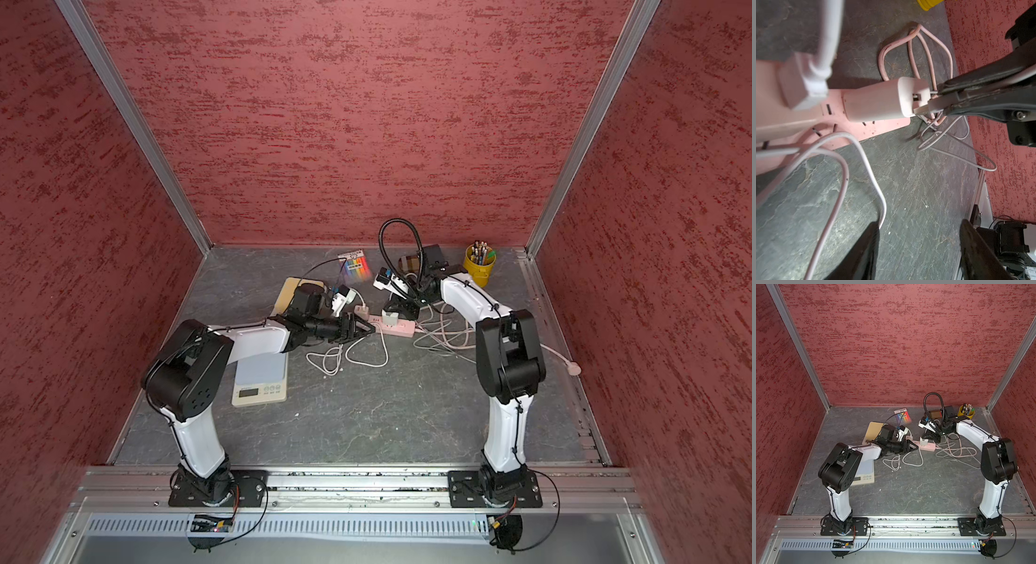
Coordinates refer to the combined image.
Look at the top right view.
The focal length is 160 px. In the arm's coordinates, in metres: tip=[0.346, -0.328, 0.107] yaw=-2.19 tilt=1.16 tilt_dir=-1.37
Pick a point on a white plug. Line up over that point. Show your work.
White plug: at (921, 110)
Going straight down, the gripper lands at: (833, 213)
Gap right in the image ≈ -0.002 m
Gap up in the image ≈ 0.071 m
Image right, in the arm's axes = (cos(yaw), sin(yaw)) = (cos(-2.19), sin(-2.19)) = (-0.580, -0.814)
Image up, in the arm's axes = (-sin(yaw), cos(yaw)) = (0.814, -0.580)
Move = gap right × image right + gap up × image up = -0.002 × (-0.580, -0.814) + 0.071 × (0.814, -0.580) = (0.059, -0.040) m
Goal = tip + move = (0.346, -0.328) + (0.059, -0.040) = (0.405, -0.368) m
Distance to move = √(0.059² + (-0.040)²) = 0.071 m
Lined up already (within 0.02 m)? 0.071 ≥ 0.02, so no
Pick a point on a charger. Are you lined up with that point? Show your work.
Charger: at (881, 103)
Going straight down, the gripper lands at: (833, 213)
Gap right in the image ≈ -0.018 m (measured in the arm's xy plane; from this camera angle, the point appears right of the landing spot)
Gap up in the image ≈ 0.075 m
Image right, in the arm's axes = (cos(yaw), sin(yaw)) = (cos(-2.19), sin(-2.19)) = (-0.580, -0.814)
Image up, in the arm's axes = (-sin(yaw), cos(yaw)) = (0.814, -0.580)
Move = gap right × image right + gap up × image up = -0.018 × (-0.580, -0.814) + 0.075 × (0.814, -0.580) = (0.071, -0.029) m
Goal = tip + move = (0.346, -0.328) + (0.071, -0.029) = (0.417, -0.357) m
Distance to move = √(0.071² + (-0.029)²) = 0.077 m
Lined up (within 0.02 m)? 0.077 ≥ 0.02, so no
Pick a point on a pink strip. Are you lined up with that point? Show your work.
Pink strip: at (870, 128)
Going straight down, the gripper lands at: (833, 213)
Gap right in the image ≈ 0.010 m
Gap up in the image ≈ 0.074 m
Image right, in the arm's axes = (cos(yaw), sin(yaw)) = (cos(-2.19), sin(-2.19)) = (-0.580, -0.814)
Image up, in the arm's axes = (-sin(yaw), cos(yaw)) = (0.814, -0.580)
Move = gap right × image right + gap up × image up = 0.010 × (-0.580, -0.814) + 0.074 × (0.814, -0.580) = (0.054, -0.051) m
Goal = tip + move = (0.346, -0.328) + (0.054, -0.051) = (0.400, -0.379) m
Distance to move = √(0.054² + (-0.051)²) = 0.074 m
Lined up (within 0.02 m)? 0.074 ≥ 0.02, so no
